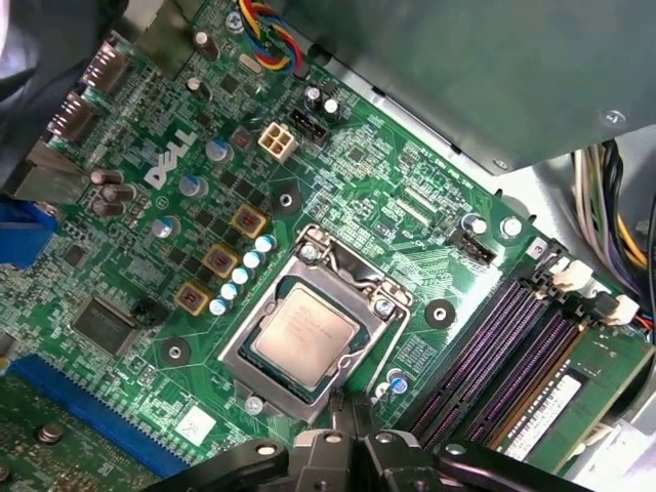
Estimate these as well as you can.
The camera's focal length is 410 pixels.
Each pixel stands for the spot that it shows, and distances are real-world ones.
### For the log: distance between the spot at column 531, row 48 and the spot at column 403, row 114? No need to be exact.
around 77 mm

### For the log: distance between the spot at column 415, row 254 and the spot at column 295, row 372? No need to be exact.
around 66 mm

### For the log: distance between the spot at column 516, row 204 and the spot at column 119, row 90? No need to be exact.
around 167 mm

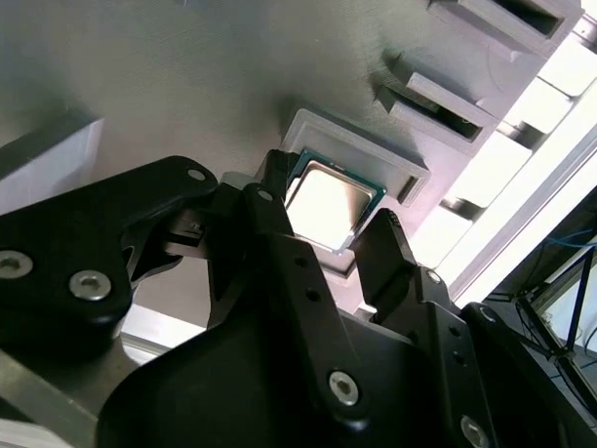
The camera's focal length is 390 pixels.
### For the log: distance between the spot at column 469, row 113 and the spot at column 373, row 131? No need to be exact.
around 38 mm

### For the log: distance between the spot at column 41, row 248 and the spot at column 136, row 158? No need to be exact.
around 101 mm

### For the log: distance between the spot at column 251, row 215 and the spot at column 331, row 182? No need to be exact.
around 57 mm

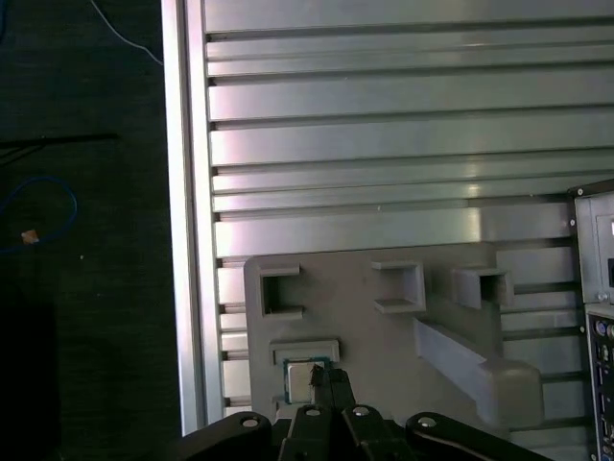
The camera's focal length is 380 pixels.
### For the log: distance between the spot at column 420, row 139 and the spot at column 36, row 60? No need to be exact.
around 1363 mm

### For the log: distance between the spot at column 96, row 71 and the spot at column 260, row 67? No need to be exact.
around 1122 mm

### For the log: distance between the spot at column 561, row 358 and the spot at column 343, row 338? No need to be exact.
around 196 mm

